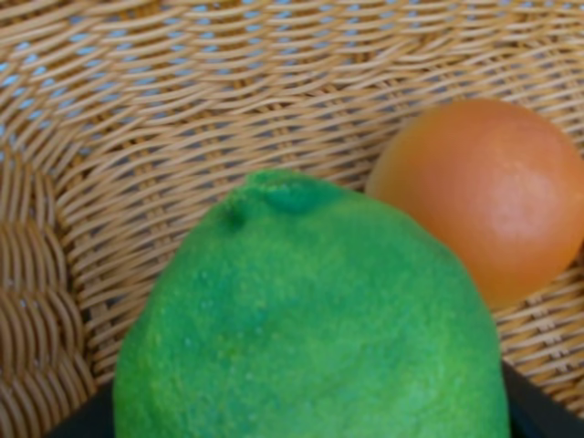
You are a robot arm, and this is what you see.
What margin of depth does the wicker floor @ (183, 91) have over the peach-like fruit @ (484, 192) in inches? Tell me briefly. Roughly 1.4 inches farther from the camera.
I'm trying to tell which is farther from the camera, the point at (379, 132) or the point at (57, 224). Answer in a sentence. It would be the point at (379, 132).
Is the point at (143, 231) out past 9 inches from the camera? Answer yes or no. no
